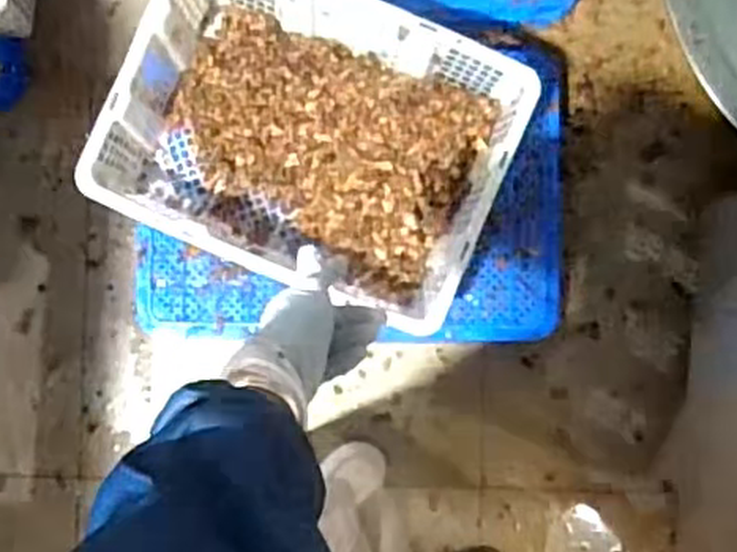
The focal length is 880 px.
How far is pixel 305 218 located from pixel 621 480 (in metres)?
0.611

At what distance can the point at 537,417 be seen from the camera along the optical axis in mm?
1304

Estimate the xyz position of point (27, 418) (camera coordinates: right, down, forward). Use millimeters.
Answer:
(-510, 213, 1291)

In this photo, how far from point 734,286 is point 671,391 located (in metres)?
0.304

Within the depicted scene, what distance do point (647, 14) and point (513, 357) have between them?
54.6 cm

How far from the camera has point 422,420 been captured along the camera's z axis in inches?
50.83

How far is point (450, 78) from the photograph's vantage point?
1.154 meters

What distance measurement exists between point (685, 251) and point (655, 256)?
0.042m

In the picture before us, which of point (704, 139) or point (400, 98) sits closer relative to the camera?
point (400, 98)

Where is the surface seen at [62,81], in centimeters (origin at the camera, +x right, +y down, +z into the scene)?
(-45.4, -28.9, 129.0)

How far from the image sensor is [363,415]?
129.2cm

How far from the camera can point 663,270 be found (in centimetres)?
131.2

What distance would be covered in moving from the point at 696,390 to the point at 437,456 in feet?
1.221

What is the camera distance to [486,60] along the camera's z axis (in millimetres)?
1085

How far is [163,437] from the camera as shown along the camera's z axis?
0.391 m

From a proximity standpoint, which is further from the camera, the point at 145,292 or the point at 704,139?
the point at 704,139

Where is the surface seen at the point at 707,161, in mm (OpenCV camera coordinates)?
(507, -171, 1341)

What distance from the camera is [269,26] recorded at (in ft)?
3.873

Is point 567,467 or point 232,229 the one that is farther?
point 567,467

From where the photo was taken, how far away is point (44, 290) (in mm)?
1292

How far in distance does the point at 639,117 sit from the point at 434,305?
488 millimetres
